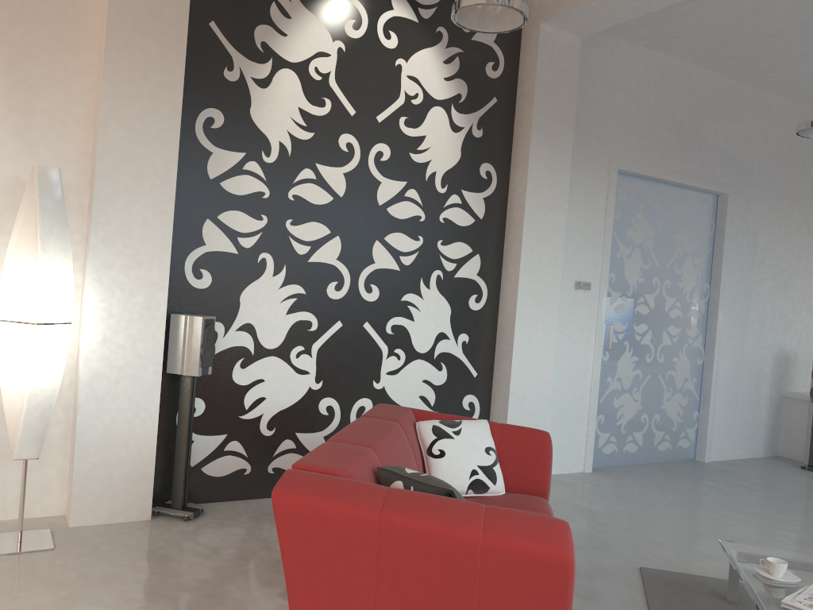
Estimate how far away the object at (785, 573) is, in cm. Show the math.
Edges: (754, 565), (798, 582)
True span ≈ 19.2 cm
Span in pixels = √((798 − 754)² + (582 − 565)²) = 47 px
Focal length ≈ 700 px
Depth = focal length × true span / span in pixels = 700 × 19.2 / 47 = 286.0 cm
